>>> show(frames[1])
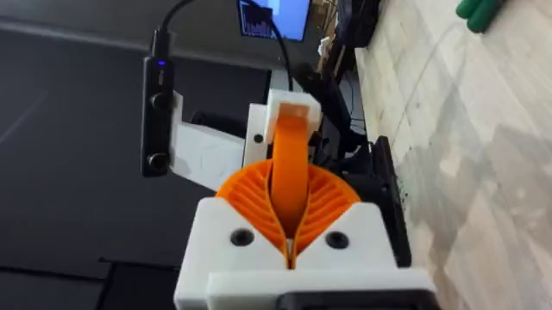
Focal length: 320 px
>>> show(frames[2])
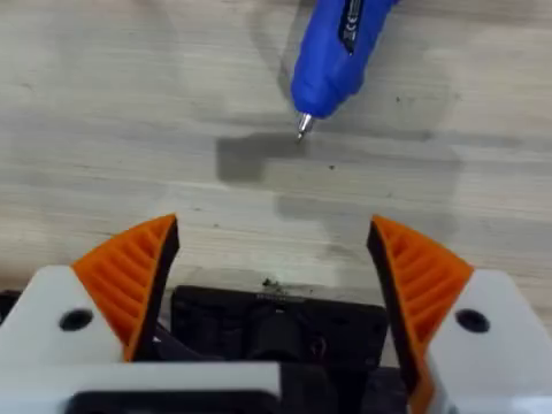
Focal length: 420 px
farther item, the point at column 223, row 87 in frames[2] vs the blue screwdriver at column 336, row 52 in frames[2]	the point at column 223, row 87 in frames[2]
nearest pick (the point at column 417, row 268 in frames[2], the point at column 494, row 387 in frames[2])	the point at column 494, row 387 in frames[2]
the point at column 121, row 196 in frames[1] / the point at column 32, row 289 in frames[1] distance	0.77 metres
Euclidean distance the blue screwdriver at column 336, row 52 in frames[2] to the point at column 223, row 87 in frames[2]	0.10 metres
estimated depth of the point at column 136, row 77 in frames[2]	0.32 metres
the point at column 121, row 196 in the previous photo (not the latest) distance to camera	2.42 metres
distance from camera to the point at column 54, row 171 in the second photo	0.35 metres
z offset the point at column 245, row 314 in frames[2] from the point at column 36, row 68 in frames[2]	0.07 metres
